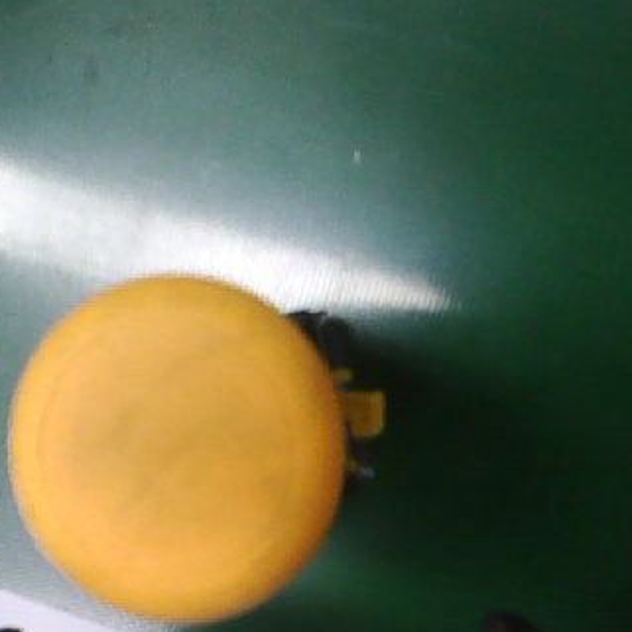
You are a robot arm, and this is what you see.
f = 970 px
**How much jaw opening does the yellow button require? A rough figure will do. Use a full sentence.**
The breadth of the yellow button is about 3 cm.

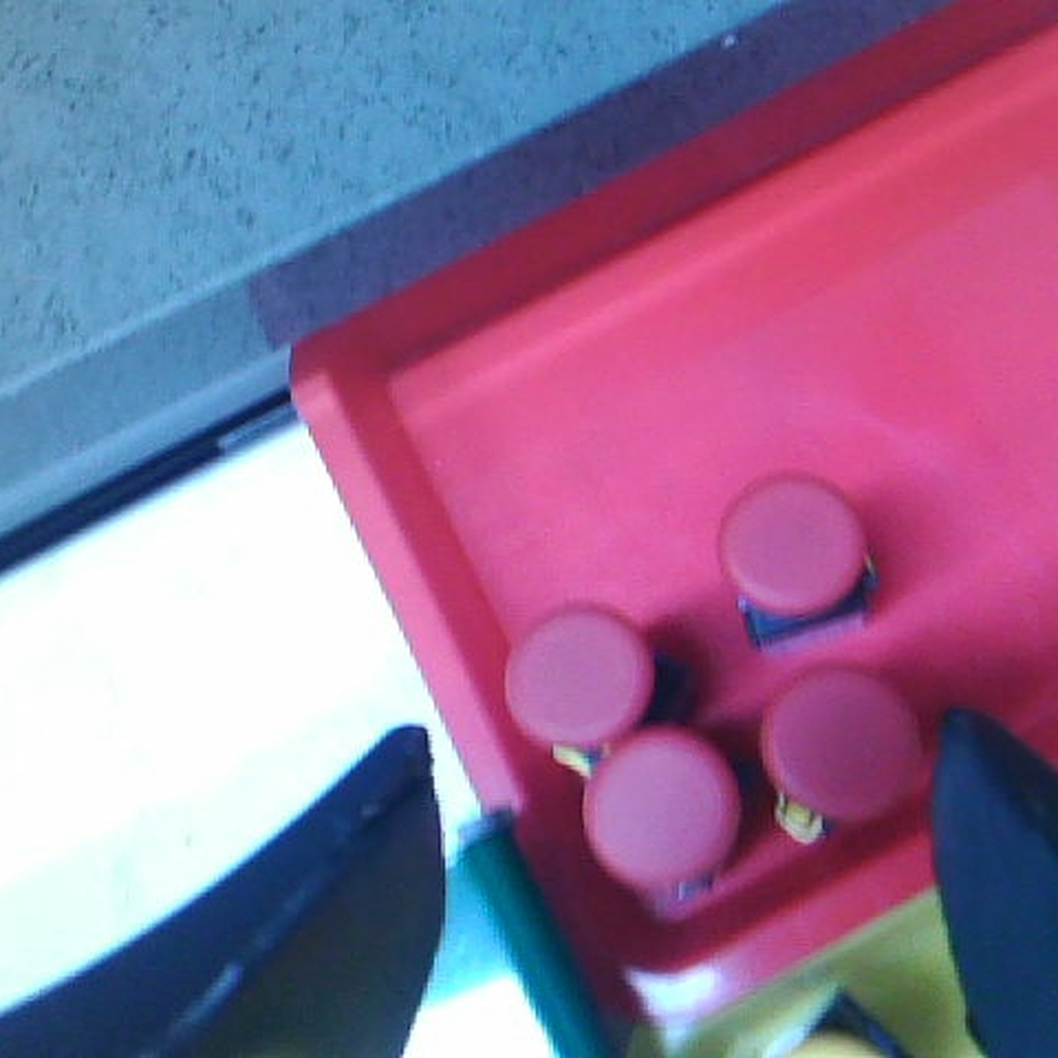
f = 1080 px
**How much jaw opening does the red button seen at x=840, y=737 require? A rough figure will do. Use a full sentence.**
The breadth of the red button seen at x=840, y=737 is about 4 cm.

